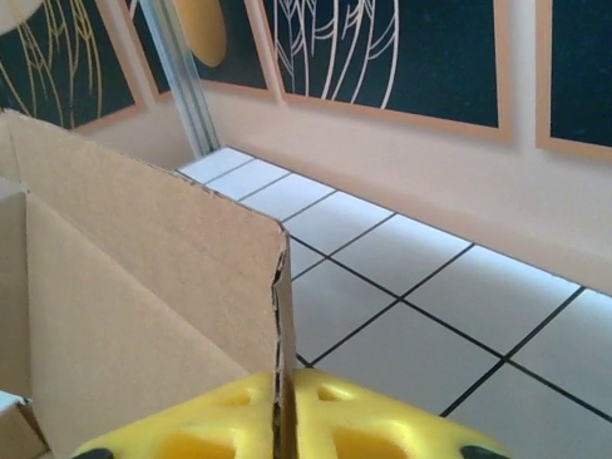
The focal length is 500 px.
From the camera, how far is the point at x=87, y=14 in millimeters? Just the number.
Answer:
724
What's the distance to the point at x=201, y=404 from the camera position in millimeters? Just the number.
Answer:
76
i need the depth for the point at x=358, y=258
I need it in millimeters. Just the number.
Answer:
491
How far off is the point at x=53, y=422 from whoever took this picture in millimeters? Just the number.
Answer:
307
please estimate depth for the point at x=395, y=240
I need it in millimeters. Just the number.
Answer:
504
